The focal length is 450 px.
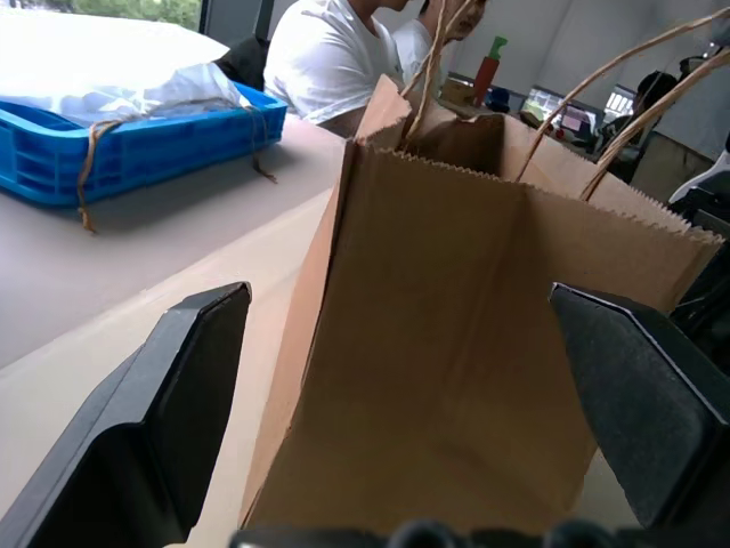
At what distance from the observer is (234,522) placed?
16.4 cm

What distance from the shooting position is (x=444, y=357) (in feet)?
0.44

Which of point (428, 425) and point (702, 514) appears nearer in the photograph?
point (702, 514)

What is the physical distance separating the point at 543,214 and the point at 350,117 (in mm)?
827

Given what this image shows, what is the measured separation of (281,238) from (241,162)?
0.17m

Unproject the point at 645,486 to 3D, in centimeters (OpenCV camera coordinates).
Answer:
(4.5, 3.4, 7.1)

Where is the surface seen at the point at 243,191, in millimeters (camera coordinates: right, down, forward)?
(-120, -84, 449)

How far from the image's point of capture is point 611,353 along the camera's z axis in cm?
8.1

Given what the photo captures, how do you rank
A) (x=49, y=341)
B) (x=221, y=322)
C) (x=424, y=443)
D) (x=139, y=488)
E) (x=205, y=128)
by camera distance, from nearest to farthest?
(x=139, y=488) → (x=221, y=322) → (x=424, y=443) → (x=49, y=341) → (x=205, y=128)

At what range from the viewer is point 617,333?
3.13 inches

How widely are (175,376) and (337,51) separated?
0.92 metres

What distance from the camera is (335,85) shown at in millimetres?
876

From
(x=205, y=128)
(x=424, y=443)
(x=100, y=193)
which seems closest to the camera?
(x=424, y=443)

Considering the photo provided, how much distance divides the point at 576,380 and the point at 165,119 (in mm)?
399

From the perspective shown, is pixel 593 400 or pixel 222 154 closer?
pixel 593 400

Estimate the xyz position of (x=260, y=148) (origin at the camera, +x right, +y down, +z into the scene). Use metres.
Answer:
(-0.127, -0.157, 0.557)

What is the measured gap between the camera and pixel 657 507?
6.8cm

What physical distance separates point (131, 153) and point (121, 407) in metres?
0.34

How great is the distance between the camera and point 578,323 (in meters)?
0.09

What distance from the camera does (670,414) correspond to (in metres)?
0.07

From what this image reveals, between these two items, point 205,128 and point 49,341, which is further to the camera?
point 205,128

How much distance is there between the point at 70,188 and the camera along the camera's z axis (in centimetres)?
30.8

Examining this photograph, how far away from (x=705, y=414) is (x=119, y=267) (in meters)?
0.30
